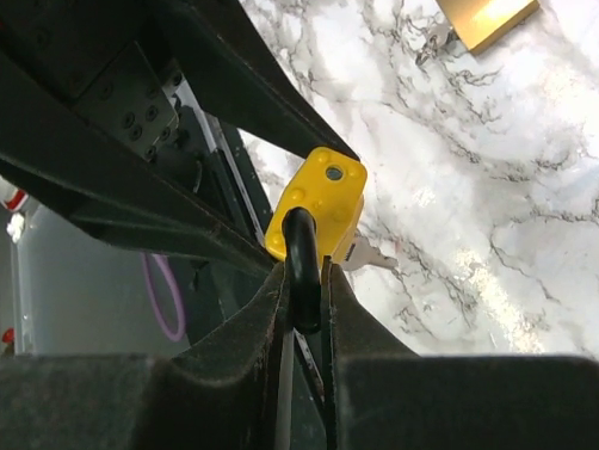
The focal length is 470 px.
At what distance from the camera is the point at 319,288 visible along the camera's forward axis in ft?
0.393

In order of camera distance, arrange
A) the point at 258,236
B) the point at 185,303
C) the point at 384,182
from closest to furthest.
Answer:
1. the point at 384,182
2. the point at 258,236
3. the point at 185,303

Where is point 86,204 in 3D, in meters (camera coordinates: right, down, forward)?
(-0.072, -0.007, 0.164)

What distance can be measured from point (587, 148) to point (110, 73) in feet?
0.819

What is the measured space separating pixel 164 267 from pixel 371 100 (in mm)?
299

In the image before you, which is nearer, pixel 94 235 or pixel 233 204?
pixel 94 235

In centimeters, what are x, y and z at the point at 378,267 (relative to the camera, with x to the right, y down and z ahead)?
(5.9, 3.2, 34.6)

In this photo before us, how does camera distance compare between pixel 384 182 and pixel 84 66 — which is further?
pixel 384 182

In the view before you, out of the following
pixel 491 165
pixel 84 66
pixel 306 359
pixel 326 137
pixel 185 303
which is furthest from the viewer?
pixel 185 303

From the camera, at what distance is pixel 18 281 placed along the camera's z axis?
0.882m

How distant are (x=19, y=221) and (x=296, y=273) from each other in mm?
968

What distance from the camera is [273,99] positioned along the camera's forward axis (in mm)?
161

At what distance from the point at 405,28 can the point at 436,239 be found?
6.80 inches

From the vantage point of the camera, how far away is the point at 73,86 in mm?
145

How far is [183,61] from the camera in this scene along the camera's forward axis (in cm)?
17.3

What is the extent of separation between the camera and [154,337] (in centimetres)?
53.6

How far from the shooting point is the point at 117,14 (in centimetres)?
14.7

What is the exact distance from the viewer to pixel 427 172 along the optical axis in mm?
328

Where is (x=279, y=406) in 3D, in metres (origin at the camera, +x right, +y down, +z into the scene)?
(-0.003, 0.025, 0.066)

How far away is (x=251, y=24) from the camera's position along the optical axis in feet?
0.503

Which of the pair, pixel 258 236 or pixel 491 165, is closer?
pixel 491 165

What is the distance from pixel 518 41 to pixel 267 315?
284mm

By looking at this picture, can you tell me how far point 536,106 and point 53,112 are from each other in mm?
268
